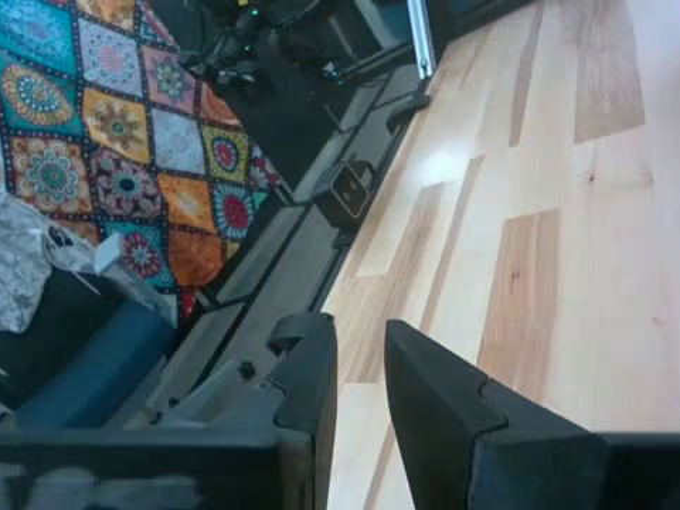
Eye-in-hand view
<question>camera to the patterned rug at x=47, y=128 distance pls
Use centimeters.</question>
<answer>182.6</answer>
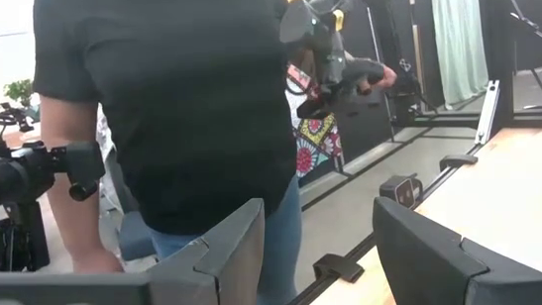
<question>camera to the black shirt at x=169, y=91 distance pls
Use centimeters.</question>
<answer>47.4</answer>
